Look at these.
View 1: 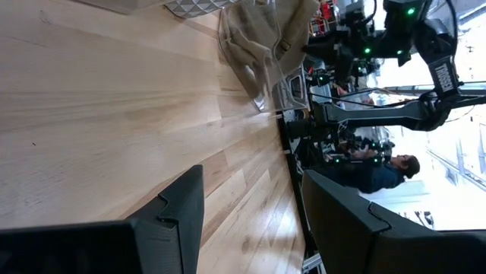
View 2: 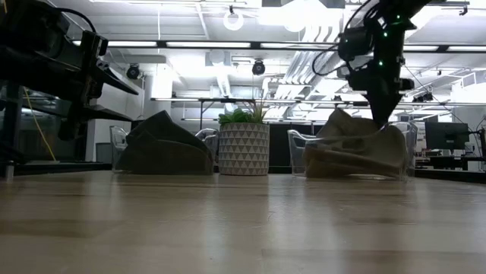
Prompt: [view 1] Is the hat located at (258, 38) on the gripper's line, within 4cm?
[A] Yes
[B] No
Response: B

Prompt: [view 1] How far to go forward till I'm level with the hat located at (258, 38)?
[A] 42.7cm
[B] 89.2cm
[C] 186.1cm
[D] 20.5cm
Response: A

